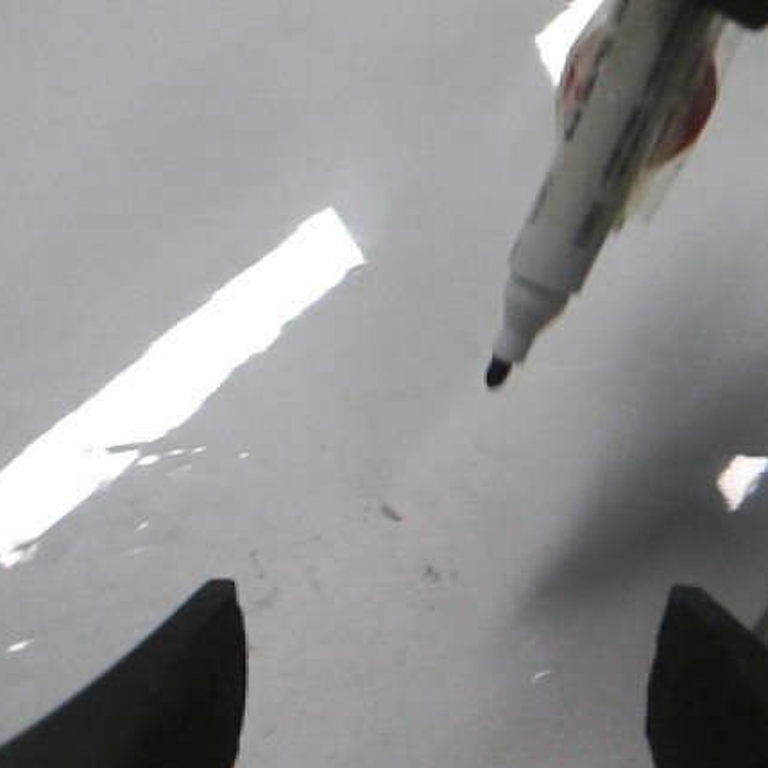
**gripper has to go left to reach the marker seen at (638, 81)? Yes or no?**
No

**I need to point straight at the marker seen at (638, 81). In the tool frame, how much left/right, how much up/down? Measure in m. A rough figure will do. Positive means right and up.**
(0.03, 0.07)

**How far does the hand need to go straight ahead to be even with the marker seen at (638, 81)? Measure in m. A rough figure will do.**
0.06

